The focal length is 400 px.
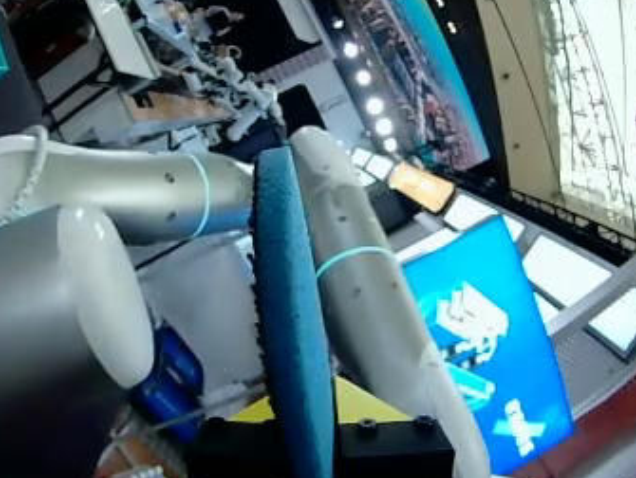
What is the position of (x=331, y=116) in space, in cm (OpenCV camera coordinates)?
(21.8, -204.9, 651.7)

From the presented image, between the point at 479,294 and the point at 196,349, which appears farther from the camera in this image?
the point at 196,349

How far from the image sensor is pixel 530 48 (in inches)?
187.30

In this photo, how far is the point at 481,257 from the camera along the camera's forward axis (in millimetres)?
1321

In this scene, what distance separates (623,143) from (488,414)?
4.995m

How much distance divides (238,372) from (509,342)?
97.48 inches

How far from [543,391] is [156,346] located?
1.869 metres

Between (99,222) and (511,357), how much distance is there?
1.488 m

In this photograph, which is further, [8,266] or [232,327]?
[232,327]

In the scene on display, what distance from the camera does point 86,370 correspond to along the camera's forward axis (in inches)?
5.60

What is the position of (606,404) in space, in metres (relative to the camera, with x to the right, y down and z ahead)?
(1.676, 0.992, 1.756)

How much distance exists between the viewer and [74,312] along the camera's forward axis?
0.443 ft

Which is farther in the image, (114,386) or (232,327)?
(232,327)

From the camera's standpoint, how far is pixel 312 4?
5.847 metres

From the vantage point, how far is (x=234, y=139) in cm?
322.4

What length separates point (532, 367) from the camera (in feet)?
4.331

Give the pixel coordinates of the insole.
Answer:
(295, 312)

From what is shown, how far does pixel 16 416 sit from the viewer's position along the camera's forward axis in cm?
13.7
